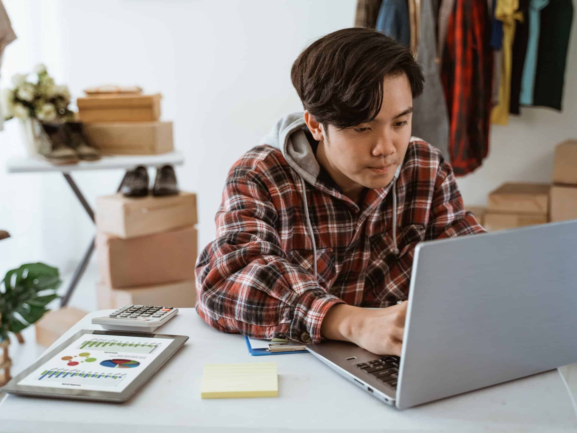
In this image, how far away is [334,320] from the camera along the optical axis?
0.90 metres

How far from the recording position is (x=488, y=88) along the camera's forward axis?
8.61 ft

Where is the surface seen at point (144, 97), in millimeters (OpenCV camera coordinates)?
(-641, -528, 2685)

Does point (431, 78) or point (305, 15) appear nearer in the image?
point (431, 78)

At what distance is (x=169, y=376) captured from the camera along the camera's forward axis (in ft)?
2.67

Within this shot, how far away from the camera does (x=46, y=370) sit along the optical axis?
2.62 feet

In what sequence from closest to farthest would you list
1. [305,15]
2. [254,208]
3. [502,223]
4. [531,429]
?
1. [531,429]
2. [254,208]
3. [502,223]
4. [305,15]

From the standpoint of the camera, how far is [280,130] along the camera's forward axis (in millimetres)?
1259

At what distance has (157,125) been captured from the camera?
2.63m

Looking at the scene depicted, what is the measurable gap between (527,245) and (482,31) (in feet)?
7.06

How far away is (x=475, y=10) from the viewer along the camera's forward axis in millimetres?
2520

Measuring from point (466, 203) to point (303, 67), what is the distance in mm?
2310

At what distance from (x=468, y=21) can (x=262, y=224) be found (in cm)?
179

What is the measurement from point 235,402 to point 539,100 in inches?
93.5

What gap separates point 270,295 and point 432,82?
5.46ft

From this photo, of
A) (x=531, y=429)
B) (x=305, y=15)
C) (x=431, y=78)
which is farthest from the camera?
(x=305, y=15)

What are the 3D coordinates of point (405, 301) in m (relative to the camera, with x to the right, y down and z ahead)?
(0.17, 0.12, 0.86)

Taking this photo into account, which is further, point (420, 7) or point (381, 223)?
point (420, 7)

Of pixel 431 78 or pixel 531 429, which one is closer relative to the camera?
pixel 531 429

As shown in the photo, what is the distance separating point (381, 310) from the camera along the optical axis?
890mm

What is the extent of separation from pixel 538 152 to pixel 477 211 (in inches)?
18.6

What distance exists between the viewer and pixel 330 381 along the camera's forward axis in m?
0.80

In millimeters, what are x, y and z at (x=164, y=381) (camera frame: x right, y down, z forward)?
(-164, 218, 799)
